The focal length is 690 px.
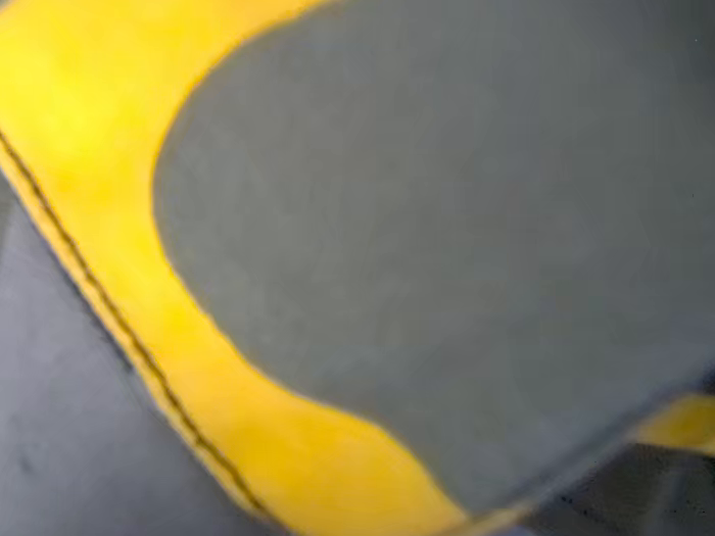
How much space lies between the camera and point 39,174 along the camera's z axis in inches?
2.92

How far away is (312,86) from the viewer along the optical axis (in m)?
0.077

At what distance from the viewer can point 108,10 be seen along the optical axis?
71 mm

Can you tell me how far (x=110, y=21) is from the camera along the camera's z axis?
7.1cm

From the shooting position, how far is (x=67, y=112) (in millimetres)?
73
